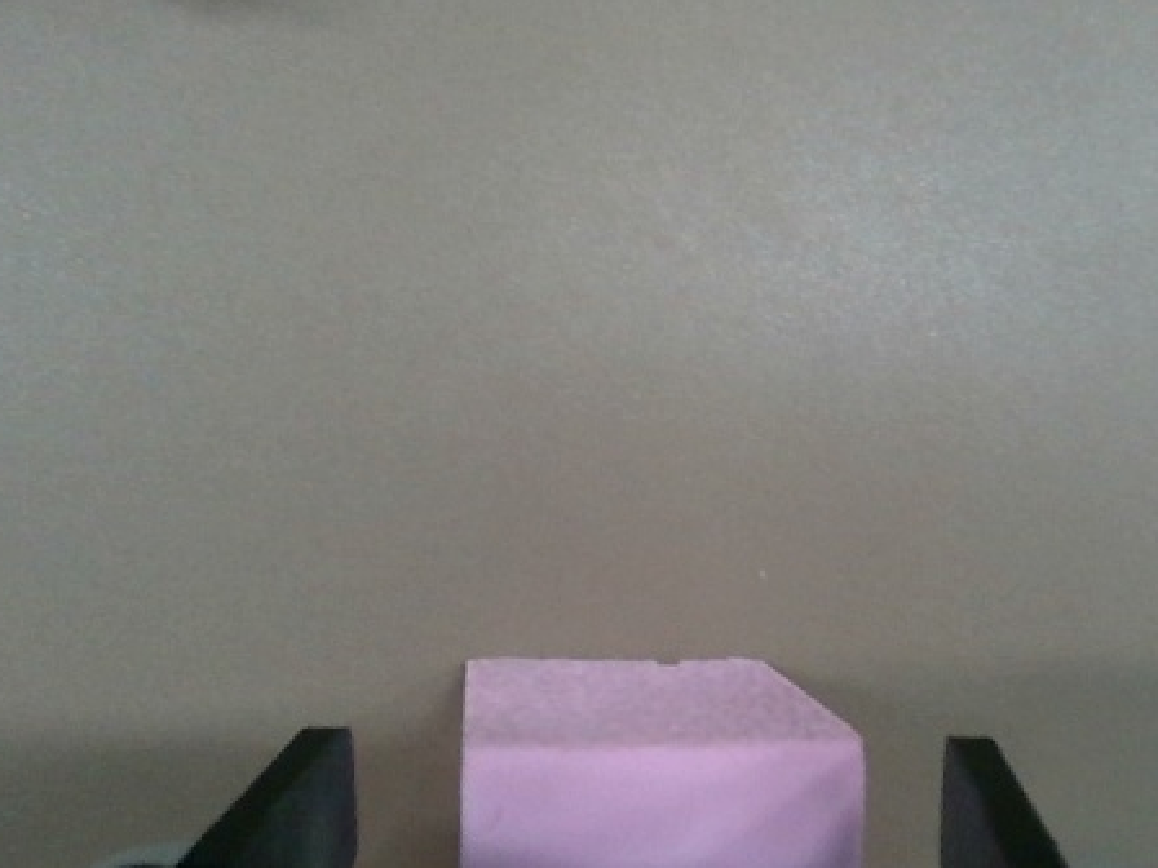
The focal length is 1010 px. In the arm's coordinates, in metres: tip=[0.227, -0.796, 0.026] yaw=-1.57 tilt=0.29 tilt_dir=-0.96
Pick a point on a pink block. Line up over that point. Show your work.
Pink block: at (657, 838)
Spot straight below the gripper: (650, 788)
Gap right in the picture ≈ -0.005 m
Gap up in the picture ≈ 0.003 m
Picture right, in the arm's axes = (cos(yaw), sin(yaw)) = (cos(-1.57), sin(-1.57)) = (0.001, -1.000)
Picture up, in the arm's axes = (-sin(yaw), cos(yaw)) = (1.000, 0.001)
Move = gap right × picture right + gap up × picture up = -0.005 × (0.001, -1.000) + 0.003 × (1.000, 0.001) = (0.003, 0.005) m
Target = tip + move = (0.227, -0.796) + (0.003, 0.005) = (0.230, -0.791) m
Distance to move = √(0.003² + 0.005²) = 0.006 m
Lined up before the move (within 0.02 m)? 0.006 < 0.02, so yes
